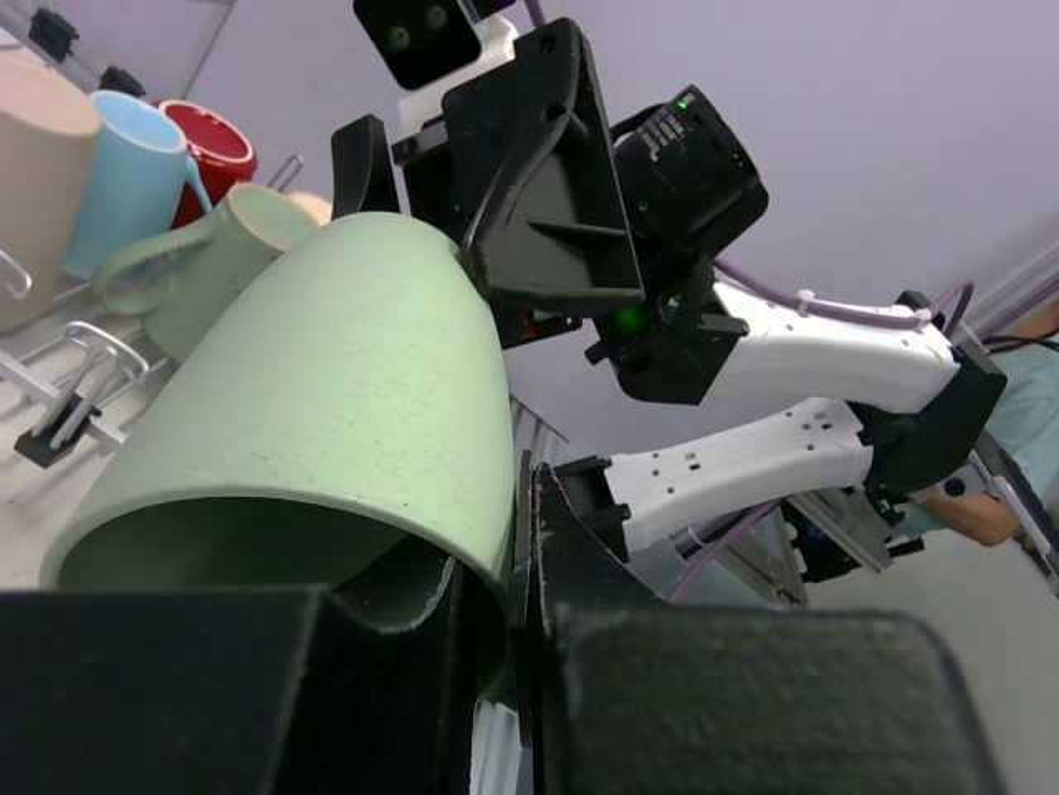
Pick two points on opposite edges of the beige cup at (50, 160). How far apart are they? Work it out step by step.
True span ≈ 13.3 cm
Edge pixels: (50, 70), (50, 300)
Span in pixels = 300 − 70 = 230 px
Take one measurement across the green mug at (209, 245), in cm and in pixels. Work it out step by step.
True span ≈ 12.0 cm
Edge pixels: (140, 315), (267, 188)
Span in pixels = √((267 − 140)² + (315 − 188)²) = 180 px
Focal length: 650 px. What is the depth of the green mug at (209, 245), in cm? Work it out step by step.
Depth = focal length × true span ÷ span in pixels = 650 × 12.0 ÷ 180 = 43.3 cm
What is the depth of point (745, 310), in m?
0.380
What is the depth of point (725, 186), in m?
0.288
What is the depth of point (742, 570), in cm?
96.5
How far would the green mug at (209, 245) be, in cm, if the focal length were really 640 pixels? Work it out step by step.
Depth = focal length × true span ÷ span in pixels = 640 × 12.0 ÷ 180 = 42.7 cm
